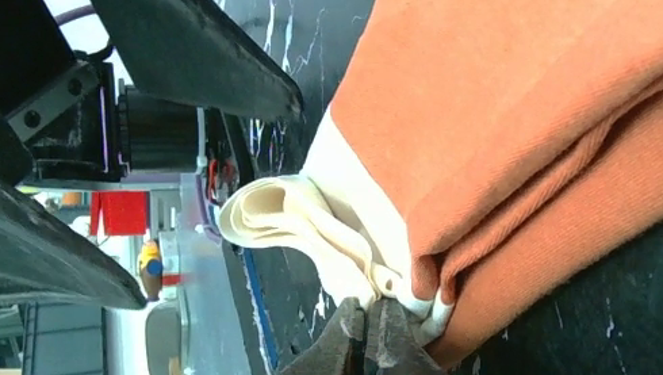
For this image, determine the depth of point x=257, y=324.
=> 0.343 metres or so.
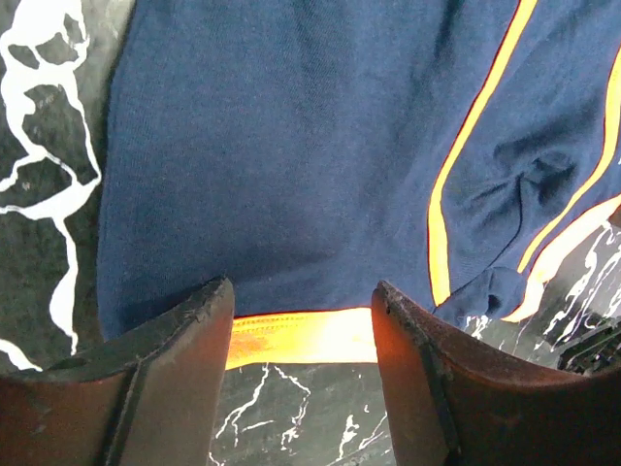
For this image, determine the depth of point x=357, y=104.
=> 0.136 metres or so.
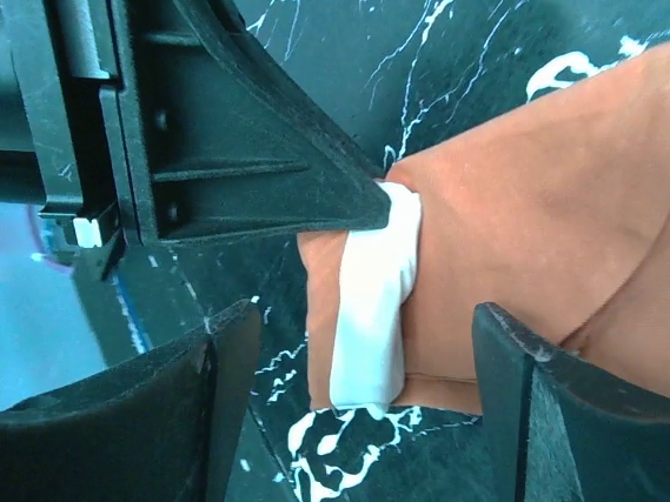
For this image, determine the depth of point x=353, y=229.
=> 0.182 metres or so.
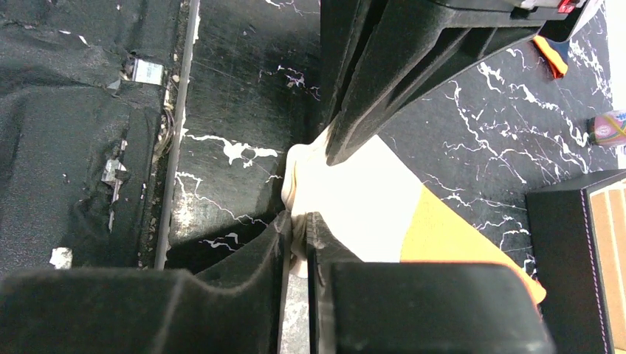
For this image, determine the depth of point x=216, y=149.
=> 0.138 metres or so.
